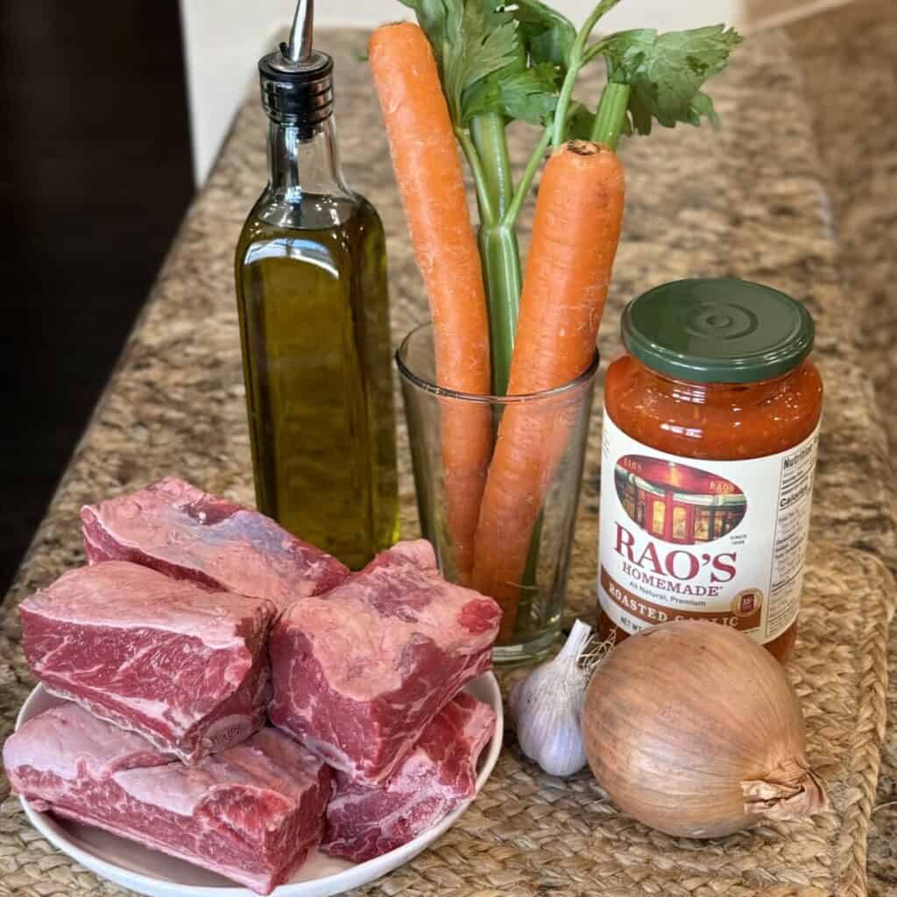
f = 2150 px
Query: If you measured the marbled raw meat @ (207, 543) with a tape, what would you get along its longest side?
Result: approx. 114 millimetres
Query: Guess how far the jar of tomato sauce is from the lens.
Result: approx. 869 millimetres
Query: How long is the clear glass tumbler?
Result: approx. 157 millimetres
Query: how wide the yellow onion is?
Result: approx. 83 millimetres
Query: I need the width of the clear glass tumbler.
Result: approx. 75 millimetres
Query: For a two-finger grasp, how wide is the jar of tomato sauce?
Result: approx. 87 millimetres
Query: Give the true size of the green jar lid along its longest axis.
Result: approx. 79 millimetres
